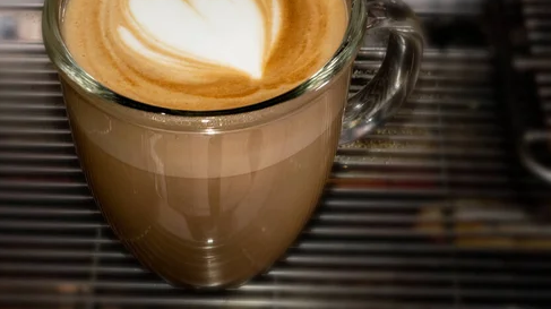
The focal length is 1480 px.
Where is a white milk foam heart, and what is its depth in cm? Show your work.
Location: (201, 17)
Edges: (127, 3), (278, 32)
Size in pixels = sqrt((278 - 127)^2 + (32 - 3)^2) = 154 px
True size ≈ 4.4 cm
Distance from the camera = focal length * true size / size in pixels = 1480 * 4.4 / 154 = 42.3 cm
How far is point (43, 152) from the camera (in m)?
0.455
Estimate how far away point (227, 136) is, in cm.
37.9
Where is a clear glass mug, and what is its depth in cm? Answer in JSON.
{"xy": [226, 154], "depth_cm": 38.3}
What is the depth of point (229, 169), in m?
0.388
